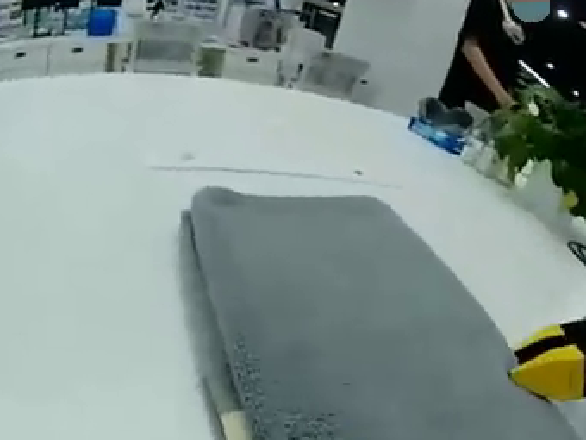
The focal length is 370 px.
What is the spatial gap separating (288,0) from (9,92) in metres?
6.538

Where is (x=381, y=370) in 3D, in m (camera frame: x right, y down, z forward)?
(0.040, 0.065, 0.149)

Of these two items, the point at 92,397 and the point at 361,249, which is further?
the point at 361,249

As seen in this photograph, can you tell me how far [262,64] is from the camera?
8.213 feet

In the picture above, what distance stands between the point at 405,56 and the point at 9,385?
3339 millimetres

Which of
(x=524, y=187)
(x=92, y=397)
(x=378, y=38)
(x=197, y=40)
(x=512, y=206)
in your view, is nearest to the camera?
(x=92, y=397)

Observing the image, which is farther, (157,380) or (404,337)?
(404,337)

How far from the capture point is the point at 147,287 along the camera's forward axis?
180 millimetres

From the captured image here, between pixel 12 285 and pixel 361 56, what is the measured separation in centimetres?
367.4

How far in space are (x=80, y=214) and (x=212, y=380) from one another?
159 millimetres

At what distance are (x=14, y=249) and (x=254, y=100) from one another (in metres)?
0.580

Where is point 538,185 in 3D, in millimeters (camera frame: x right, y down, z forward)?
(550, -108, 693)

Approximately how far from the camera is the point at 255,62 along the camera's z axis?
2.478m

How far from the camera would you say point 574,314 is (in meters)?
0.309

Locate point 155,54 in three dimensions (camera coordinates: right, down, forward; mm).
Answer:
(-903, -1185, 2225)

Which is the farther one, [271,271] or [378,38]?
[378,38]

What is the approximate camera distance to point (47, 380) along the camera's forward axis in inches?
4.52

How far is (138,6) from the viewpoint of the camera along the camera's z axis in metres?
2.637

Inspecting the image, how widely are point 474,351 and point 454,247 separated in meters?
0.177

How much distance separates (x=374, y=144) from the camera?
2.054 feet

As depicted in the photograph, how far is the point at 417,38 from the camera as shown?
279.3 centimetres

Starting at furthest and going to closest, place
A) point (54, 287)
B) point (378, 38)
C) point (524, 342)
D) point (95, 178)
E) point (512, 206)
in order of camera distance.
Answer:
point (378, 38) → point (512, 206) → point (95, 178) → point (524, 342) → point (54, 287)

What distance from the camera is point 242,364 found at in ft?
0.448
